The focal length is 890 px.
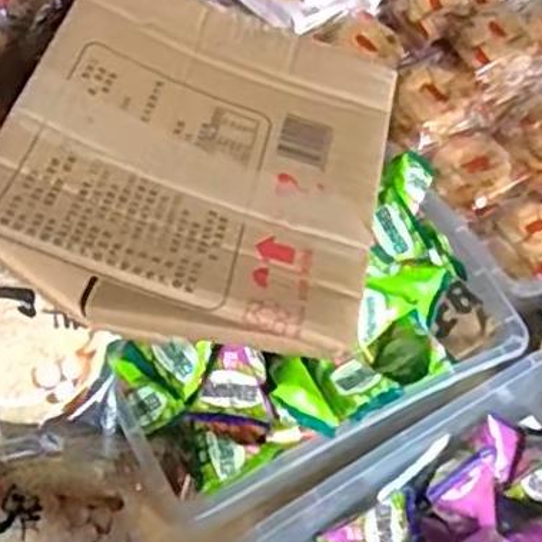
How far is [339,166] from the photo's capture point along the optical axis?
649 mm

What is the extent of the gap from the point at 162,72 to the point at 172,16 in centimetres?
5.6

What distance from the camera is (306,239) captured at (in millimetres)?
604

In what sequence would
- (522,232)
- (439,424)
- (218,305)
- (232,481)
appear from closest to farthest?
1. (218,305)
2. (232,481)
3. (439,424)
4. (522,232)

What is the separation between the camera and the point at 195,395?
2.015ft

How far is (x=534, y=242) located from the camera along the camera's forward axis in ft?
2.414

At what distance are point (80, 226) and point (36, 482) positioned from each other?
0.534 ft

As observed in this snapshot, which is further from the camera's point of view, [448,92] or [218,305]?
[448,92]

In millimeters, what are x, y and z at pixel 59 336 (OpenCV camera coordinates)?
(-140, 43, 586)

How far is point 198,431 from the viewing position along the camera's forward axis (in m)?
0.622

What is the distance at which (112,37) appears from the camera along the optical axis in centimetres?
64.5

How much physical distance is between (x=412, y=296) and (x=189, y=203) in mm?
200

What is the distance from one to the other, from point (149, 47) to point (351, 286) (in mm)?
240

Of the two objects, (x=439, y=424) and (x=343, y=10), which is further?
(x=343, y=10)

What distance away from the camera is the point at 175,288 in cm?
53.6

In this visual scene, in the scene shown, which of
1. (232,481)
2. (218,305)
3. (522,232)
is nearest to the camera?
(218,305)

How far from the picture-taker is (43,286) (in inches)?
22.32

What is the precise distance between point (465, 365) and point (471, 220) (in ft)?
0.443

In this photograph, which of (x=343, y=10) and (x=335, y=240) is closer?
(x=335, y=240)

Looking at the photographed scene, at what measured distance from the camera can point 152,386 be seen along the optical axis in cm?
61.7

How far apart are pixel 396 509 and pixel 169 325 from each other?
21.3 cm

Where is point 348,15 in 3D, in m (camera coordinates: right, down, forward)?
(0.071, -0.235, 0.806)

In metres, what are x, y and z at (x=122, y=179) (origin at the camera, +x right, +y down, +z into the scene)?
(-0.100, -0.061, 0.589)
